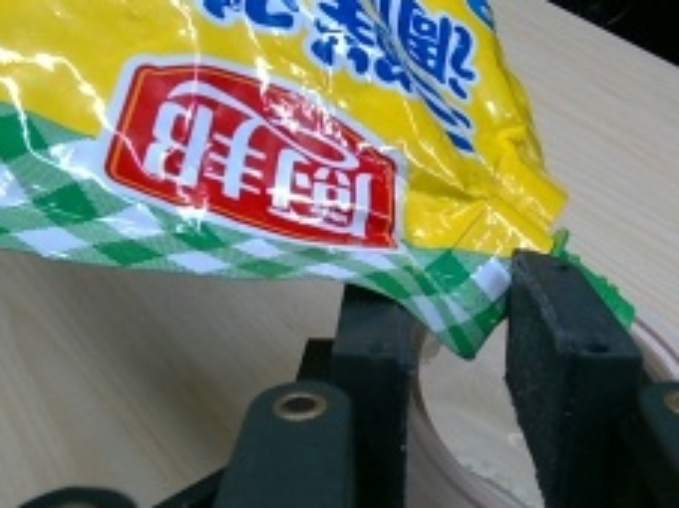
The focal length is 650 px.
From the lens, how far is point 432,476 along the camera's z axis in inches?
4.48

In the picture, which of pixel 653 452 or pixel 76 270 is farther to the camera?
pixel 76 270

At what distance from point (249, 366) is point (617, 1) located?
2.02 m

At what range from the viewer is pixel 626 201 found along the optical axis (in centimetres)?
36.4

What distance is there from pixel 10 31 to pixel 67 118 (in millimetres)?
12

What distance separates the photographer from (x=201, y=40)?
8.9 centimetres

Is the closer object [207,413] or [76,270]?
[207,413]

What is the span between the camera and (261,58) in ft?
0.30

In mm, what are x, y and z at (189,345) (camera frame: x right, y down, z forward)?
(-55, 34, 248)

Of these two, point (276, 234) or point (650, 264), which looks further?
point (650, 264)

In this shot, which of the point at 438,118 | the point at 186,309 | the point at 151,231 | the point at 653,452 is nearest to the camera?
the point at 653,452

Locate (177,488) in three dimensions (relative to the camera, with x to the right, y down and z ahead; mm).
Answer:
(-49, 73, 205)

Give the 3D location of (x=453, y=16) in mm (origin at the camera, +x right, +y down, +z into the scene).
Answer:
(22, -46, 126)

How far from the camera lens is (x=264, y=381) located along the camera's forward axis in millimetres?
239

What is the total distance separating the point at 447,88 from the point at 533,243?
0.03 m

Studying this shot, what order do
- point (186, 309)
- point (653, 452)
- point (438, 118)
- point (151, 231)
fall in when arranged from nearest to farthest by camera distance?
point (653, 452), point (151, 231), point (438, 118), point (186, 309)

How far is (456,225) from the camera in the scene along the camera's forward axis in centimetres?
10.2

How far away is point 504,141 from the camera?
123mm

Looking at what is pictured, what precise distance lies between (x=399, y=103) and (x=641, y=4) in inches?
81.87

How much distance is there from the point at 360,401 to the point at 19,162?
0.05 metres

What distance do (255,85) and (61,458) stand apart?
164 millimetres

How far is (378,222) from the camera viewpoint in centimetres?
9.4

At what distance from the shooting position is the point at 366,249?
92 millimetres
